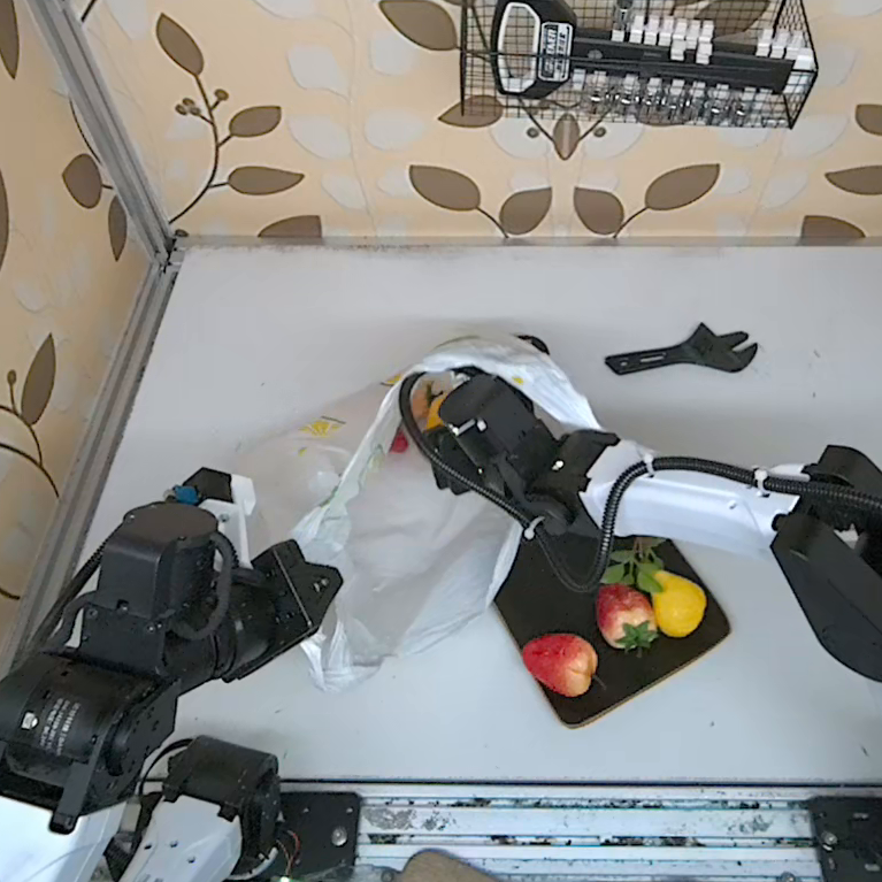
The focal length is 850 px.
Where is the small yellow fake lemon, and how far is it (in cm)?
(682, 605), 83.8 cm
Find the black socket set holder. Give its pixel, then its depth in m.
(539, 43), 0.855 m
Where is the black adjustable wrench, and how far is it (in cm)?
(729, 352), 109.5 cm
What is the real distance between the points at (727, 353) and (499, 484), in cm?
47.5
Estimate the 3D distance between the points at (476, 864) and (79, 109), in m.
0.962
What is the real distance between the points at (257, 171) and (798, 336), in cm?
77.6
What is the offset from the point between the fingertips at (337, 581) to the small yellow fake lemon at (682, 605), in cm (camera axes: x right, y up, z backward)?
31.3, -6.6, -14.2
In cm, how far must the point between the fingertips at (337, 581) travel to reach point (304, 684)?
8.7
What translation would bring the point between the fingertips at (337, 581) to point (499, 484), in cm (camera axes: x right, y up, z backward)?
13.3, 7.3, -3.5
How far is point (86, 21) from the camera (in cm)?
100.8
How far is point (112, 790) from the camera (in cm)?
45.0
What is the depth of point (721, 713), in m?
0.828
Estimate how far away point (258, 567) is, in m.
0.604
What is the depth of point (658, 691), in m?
0.835
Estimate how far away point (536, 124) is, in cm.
111.3
